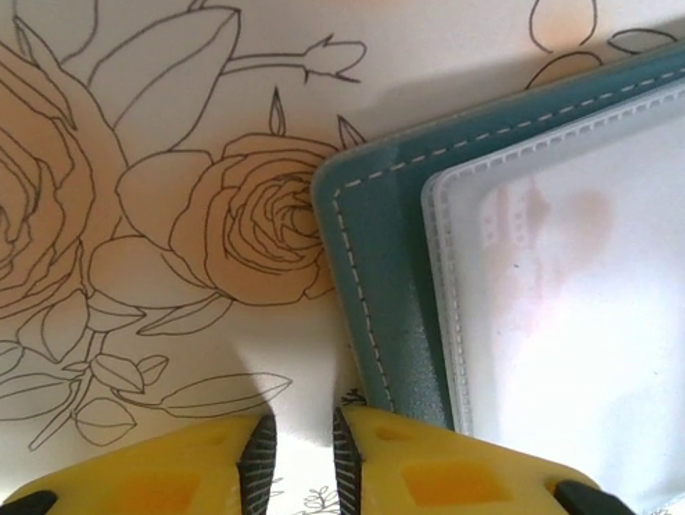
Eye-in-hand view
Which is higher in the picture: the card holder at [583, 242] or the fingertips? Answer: the card holder at [583, 242]
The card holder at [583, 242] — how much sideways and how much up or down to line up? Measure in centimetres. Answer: right by 4.1 cm, then up by 3.6 cm
